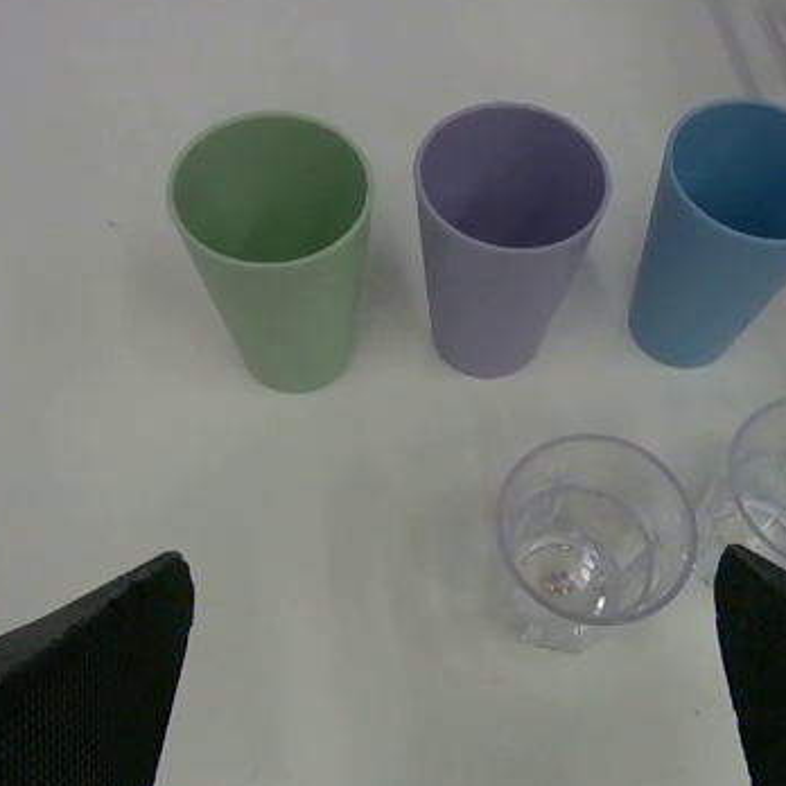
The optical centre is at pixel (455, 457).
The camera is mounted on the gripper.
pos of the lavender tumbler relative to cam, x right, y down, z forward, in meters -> [0.028, -0.139, 0.437]
